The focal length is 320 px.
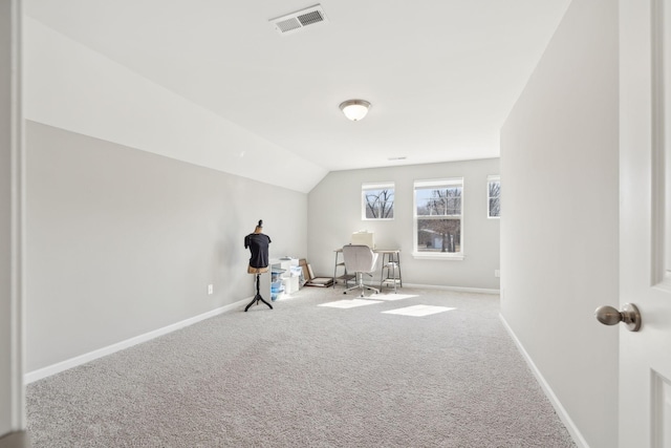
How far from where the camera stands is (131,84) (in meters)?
2.66

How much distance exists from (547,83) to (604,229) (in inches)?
50.1

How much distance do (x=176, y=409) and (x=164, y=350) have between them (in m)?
1.15

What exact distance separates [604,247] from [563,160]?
684mm

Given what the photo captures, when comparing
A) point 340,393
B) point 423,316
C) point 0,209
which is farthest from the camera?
point 423,316

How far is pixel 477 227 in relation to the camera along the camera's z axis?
5812 mm

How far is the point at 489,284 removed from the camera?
573 centimetres

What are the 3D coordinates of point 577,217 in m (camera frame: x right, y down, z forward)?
(1.27, -0.03, 1.69)

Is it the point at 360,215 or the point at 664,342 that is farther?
the point at 360,215

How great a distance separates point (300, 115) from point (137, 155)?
5.64ft

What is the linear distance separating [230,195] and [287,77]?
92.5 inches

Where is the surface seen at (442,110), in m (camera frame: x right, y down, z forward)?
(1.15, -1.21, 3.46)

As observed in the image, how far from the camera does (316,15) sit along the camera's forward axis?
1.92 m

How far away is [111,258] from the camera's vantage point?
2.99 metres

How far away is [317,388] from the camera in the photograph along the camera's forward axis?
231 cm

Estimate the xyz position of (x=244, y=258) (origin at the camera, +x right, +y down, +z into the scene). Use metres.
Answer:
(-1.37, 0.52, 4.88)

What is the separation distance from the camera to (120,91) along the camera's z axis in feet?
8.74

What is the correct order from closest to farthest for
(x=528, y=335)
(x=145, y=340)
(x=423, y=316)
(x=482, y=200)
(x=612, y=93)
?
(x=612, y=93), (x=528, y=335), (x=145, y=340), (x=423, y=316), (x=482, y=200)

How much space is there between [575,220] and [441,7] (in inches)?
55.3

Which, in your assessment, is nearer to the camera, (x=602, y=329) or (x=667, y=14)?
(x=667, y=14)

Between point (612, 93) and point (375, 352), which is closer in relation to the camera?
point (612, 93)

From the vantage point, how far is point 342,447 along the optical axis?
1697mm

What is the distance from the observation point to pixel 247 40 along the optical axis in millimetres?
2168
